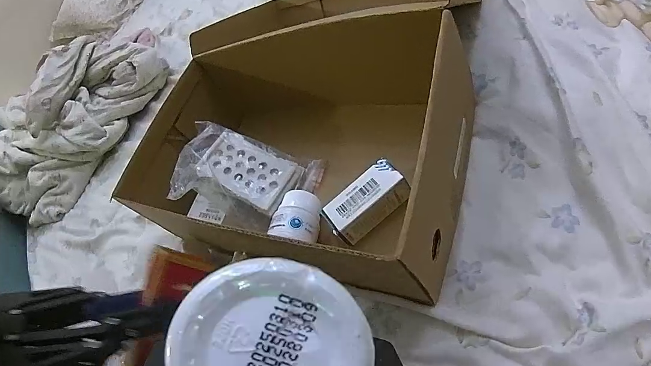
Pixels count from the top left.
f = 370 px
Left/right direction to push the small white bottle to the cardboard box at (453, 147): right.
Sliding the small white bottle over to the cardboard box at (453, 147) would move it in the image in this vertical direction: up.
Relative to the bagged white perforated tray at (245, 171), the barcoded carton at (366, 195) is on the right in the image.
